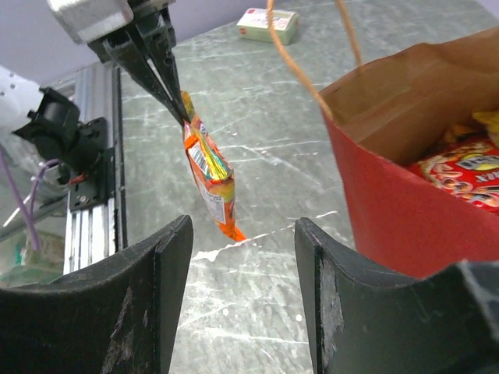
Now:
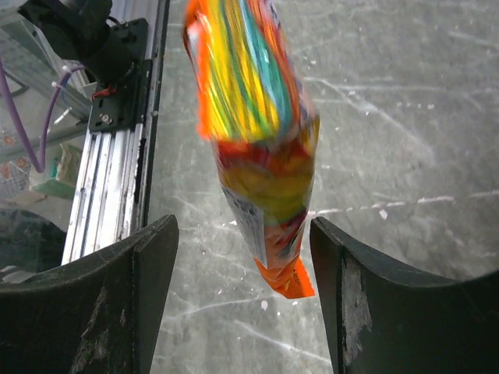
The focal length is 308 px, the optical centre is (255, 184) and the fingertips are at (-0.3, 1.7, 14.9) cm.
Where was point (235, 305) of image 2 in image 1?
[205, 317]
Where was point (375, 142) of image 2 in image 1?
[283, 183]
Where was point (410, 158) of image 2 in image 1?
[307, 190]
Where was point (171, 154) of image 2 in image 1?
[140, 217]
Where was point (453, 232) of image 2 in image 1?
[340, 233]
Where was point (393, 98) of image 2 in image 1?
[290, 151]
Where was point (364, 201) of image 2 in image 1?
[282, 224]
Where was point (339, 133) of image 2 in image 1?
[259, 181]
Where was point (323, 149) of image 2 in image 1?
[250, 194]
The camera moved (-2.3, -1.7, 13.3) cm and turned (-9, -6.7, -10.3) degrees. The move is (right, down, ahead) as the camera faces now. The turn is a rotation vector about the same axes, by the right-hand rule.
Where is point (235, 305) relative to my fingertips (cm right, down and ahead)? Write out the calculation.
In image 1: (205, 317)
Lens distortion: small
Corrected for the turn = (205, 317) rotated by (9, 6.7, 10.3) degrees = (226, 254)
Disparity in y = 254 - 305 = -51 px
Pixels from centre = 254 - 184 = 70 px
Depth = (focal length * move down - pixels from centre * move ahead) / disparity = (308 * (-1.7) - 70 * 13.3) / (-51) = (-523.6 - 931) / (-51) = -1454.6 / (-51) = 28.5 cm
Right of the camera = (x - centre x) * depth / focal length = (235 - 255) * 28.5 / 308 = -1.9 cm
Down from the camera = (y - centre y) * depth / focal length = (305 - 184) * 28.5 / 308 = 11.2 cm
Offset = (right, down, depth) - fingertips = (-1.9, 11.2, 28.5) - (-0.3, 1.7, 14.9) = (-1.6, 9.5, 13.6) cm
Would the fingertips close on that exact spot? no
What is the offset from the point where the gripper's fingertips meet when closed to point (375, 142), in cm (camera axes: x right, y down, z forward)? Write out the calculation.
In image 1: (283, 183)
Lens distortion: small
Corrected for the turn = (283, 183) rotated by (9, 6.7, 10.3) degrees = (324, 142)
Disparity in x = 324 - 375 = -51 px
Pixels from centre = 324 - 255 = 69 px
Depth = (focal length * move right - pixels from centre * move ahead) / disparity = (308 * (-2.3) - 69 * 13.3) / (-51) = (-708.4 - 917.7) / (-51) = -1626.1 / (-51) = 31.9 cm
Right of the camera ≈ 12.6 cm
Down from the camera ≈ -4.5 cm
Offset = (right, down, depth) - fingertips = (12.6, -4.5, 31.9) - (-0.3, 1.7, 14.9) = (12.9, -6.2, 17.0) cm
Would the fingertips close on that exact spot? no
